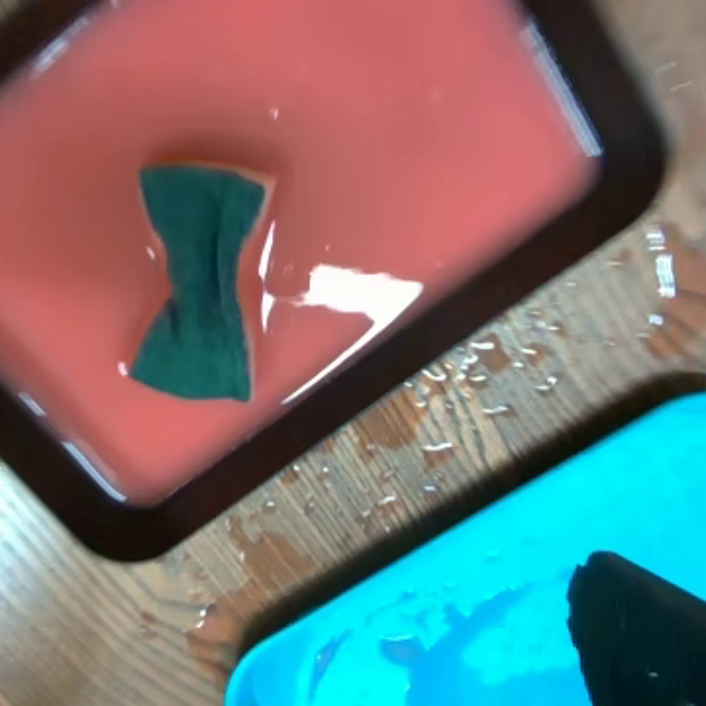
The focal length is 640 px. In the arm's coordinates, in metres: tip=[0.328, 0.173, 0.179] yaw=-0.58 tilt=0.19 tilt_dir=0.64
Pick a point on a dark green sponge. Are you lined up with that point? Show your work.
Dark green sponge: pixel (201, 279)
Going straight down, the gripper lands at: (236, 332)
Offset right in the picture ~ -0.013 m
Offset up in the picture ~ 0.020 m
Picture right, in the arm's axes = (cos(yaw), sin(yaw)) = (cos(-0.58), sin(-0.58)) = (0.836, -0.548)
Picture up, in the arm's axes = (-sin(yaw), cos(yaw)) = (0.548, 0.836)
Move = offset right * picture right + offset up * picture up = -0.013 * (0.836, -0.548) + 0.020 * (0.548, 0.836) = (0.000, 0.024) m
New position = tip + move = (0.328, 0.173) + (0.000, 0.024) = (0.328, 0.197) m
Length of the move = sqrt(0.000**2 + 0.024**2) = 0.024 m
Lined up (within 0.02 m)? 0.024 >= 0.02, so no
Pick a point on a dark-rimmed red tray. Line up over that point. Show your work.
Dark-rimmed red tray: pixel (420, 177)
Going straight down, the gripper lands at: (236, 332)
Offset right in the picture ~ 0.076 m
Offset up in the picture ~ 0.058 m
Picture right, in the arm's axes = (cos(yaw), sin(yaw)) = (cos(-0.58), sin(-0.58)) = (0.836, -0.548)
Picture up, in the arm's axes = (-sin(yaw), cos(yaw)) = (0.548, 0.836)
Move = offset right * picture right + offset up * picture up = 0.076 * (0.836, -0.548) + 0.058 * (0.548, 0.836) = (0.095, 0.007) m
New position = tip + move = (0.328, 0.173) + (0.095, 0.007) = (0.423, 0.180) m
Length of the move = sqrt(0.095**2 + 0.007**2) = 0.095 m
Lined up before the move (within 0.02 m)? 0.095 >= 0.02, so no
